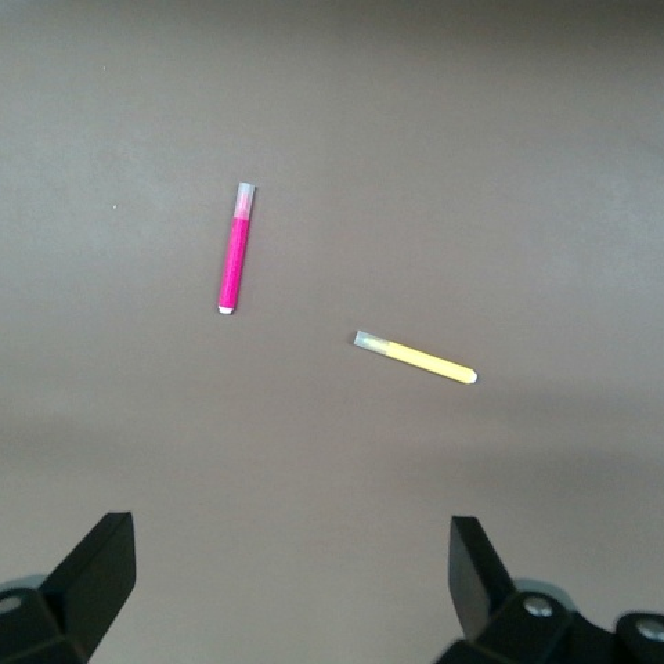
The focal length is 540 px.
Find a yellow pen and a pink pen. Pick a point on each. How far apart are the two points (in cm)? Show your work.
Yellow pen: at (368, 342), depth ≈ 56.2 cm
Pink pen: at (227, 298), depth ≈ 55.1 cm
Offset across the image ≈ 15.2 cm
Depth offset = 56.2 - 55.1 = 1.1 cm
Distance = √(offset across the image² + depth offset²) = √(15.2² + 1.1²) = 15.2 cm
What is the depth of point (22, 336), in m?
0.568
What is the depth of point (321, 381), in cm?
57.0
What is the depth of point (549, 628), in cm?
9.8
